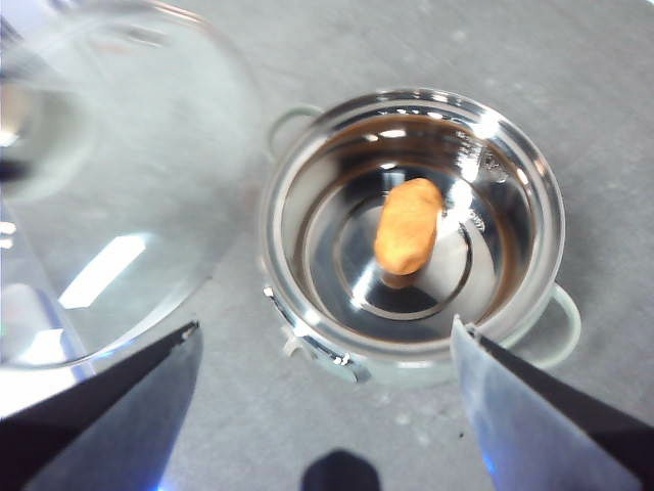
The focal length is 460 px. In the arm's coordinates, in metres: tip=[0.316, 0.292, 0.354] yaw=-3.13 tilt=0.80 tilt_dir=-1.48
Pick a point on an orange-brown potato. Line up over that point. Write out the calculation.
Orange-brown potato: at (408, 226)
Where the gripper would land: (361, 415)
Offset right in the image ≈ 0.045 m
Offset up in the image ≈ 0.142 m
Image right, in the arm's axes = (cos(yaw), sin(yaw)) = (cos(-3.13), sin(-3.13)) = (-1.000, -0.012)
Image up, in the arm's axes = (-sin(yaw), cos(yaw)) = (0.012, -1.000)
Move = offset right × image right + offset up × image up = 0.045 × (-1.000, -0.012) + 0.142 × (0.012, -1.000) = (-0.043, -0.143) m
Target = tip + move = (0.316, 0.292) + (-0.043, -0.143) = (0.273, 0.149) m
Length of the move = √((-0.043)² + (-0.143)²) = 0.149 m
Lined up to begin with (within 0.02 m)? 0.149 ≥ 0.02, so no
